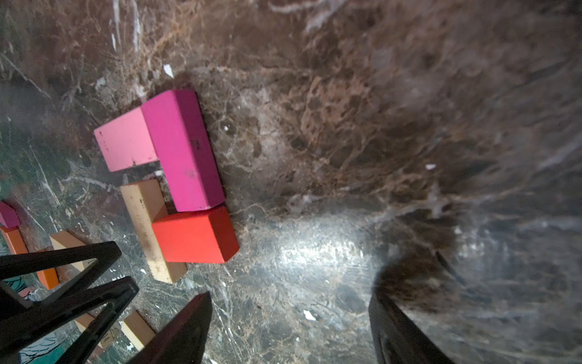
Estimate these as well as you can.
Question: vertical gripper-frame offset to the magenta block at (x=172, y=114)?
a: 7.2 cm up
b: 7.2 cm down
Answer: a

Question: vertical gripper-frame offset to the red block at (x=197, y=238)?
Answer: 0.6 cm up

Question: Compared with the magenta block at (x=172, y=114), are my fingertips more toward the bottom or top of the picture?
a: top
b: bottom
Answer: b

